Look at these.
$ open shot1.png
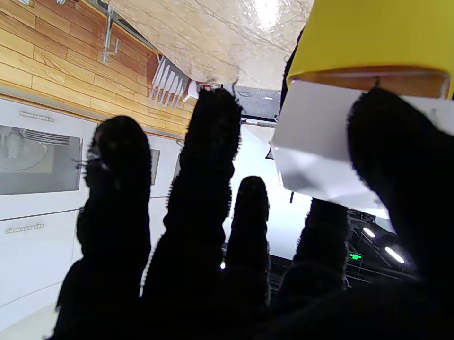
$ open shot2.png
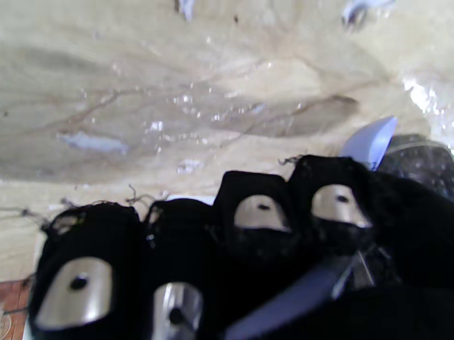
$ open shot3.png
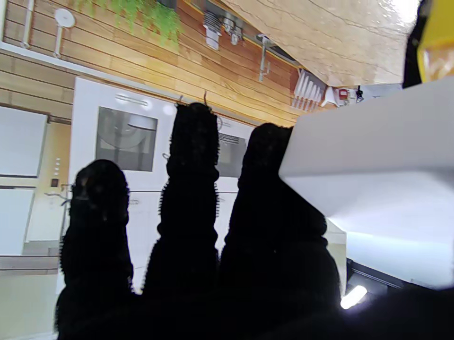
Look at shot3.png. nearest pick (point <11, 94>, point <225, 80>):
point <11, 94>
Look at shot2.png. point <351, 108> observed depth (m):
0.153
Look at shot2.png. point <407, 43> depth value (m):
0.116
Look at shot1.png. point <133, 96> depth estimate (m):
0.725
